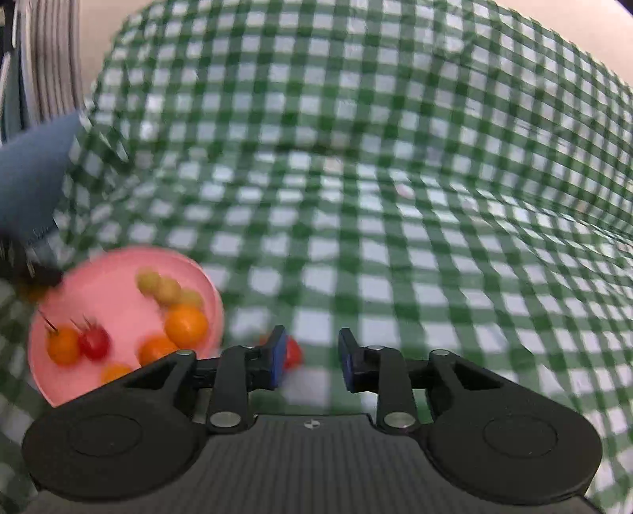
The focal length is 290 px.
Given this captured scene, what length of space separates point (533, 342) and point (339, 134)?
43.4 cm

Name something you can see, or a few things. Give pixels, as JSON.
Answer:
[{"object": "cherry tomato", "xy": [291, 353]}]

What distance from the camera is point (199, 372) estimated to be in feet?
0.285

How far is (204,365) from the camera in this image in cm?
9.0

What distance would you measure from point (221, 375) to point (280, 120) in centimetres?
48.3

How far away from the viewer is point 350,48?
0.415m

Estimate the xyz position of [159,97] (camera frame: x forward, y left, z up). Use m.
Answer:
(0.443, 0.292, 0.318)

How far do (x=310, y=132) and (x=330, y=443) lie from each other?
499 millimetres

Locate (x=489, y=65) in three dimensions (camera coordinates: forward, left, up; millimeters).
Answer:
(392, -338, 379)

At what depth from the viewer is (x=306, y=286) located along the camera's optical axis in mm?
298

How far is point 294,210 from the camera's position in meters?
0.403

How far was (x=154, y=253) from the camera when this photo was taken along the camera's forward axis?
11.44 inches

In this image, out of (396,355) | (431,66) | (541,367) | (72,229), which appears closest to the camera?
(396,355)

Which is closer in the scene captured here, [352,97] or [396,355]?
[396,355]

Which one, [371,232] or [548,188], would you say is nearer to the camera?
[371,232]

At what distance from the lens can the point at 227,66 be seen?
44.1 centimetres

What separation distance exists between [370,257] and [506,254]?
0.707 ft

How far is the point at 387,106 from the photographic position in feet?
1.489
